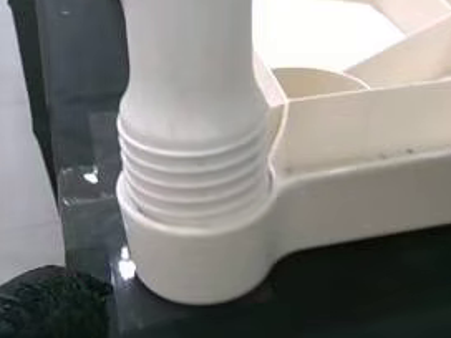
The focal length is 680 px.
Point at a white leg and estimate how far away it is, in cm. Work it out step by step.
Location: (193, 189)
Edge pixels: (130, 64), (251, 62)
Size in the image = √((251 − 130)² + (64 − 62)²) = 121 px
Physical size ≈ 3.3 cm
Depth = focal length × physical size ÷ size in the image = 680 × 3.3 ÷ 121 = 18.5 cm
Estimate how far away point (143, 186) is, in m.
0.199
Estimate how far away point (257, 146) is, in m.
0.199
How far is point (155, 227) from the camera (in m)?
0.202
